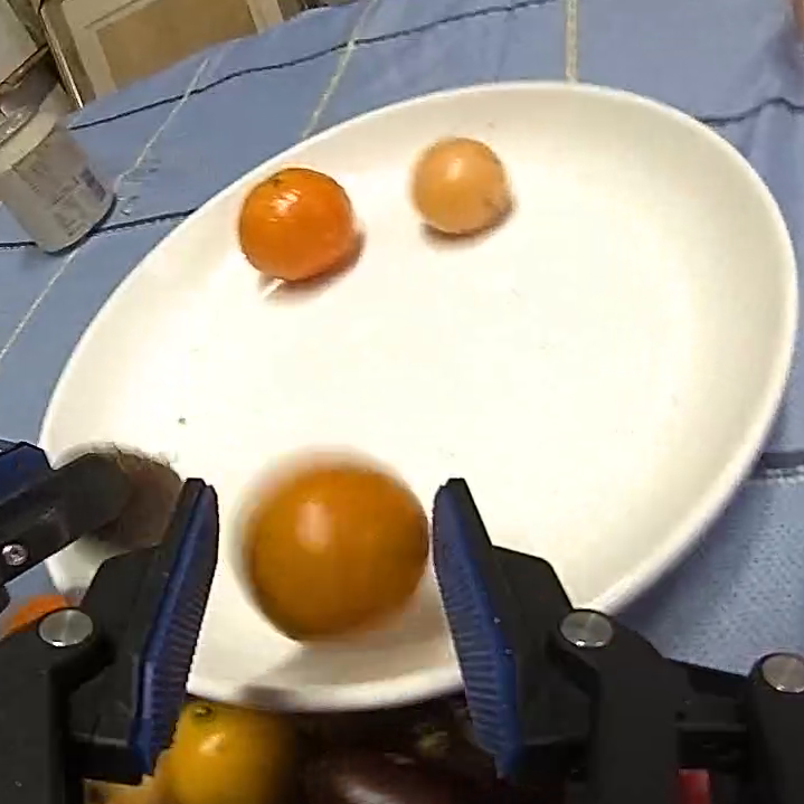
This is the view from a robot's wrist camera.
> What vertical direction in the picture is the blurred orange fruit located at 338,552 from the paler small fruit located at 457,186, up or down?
down
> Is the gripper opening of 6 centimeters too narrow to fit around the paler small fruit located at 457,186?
no
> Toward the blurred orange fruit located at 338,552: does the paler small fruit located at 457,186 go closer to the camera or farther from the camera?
closer
